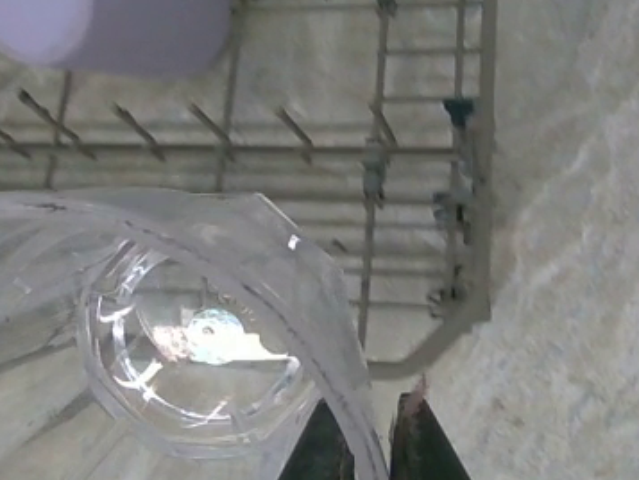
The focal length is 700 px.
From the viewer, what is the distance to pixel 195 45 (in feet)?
1.266

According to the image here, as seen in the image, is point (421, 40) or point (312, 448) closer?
point (312, 448)

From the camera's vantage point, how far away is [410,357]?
385 millimetres

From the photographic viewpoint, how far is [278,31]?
447mm

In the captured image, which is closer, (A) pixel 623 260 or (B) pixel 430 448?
(B) pixel 430 448

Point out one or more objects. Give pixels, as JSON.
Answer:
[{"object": "clear cup", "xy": [136, 355]}]

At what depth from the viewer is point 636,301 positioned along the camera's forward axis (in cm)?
36.6

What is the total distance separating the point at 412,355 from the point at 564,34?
20.8cm

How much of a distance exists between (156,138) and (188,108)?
2.8 cm

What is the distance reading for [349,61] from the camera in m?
0.431

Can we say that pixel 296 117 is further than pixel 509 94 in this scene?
Yes

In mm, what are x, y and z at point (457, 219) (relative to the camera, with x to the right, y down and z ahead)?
(77, -12, 389)

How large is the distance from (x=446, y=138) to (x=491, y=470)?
7.20 inches

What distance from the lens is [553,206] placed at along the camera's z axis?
1.264 ft

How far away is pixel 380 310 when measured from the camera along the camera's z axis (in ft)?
1.303

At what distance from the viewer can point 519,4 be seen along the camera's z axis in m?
0.412

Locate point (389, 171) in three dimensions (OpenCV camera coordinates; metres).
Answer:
(0.042, -0.041, 0.412)

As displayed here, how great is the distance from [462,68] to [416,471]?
371mm
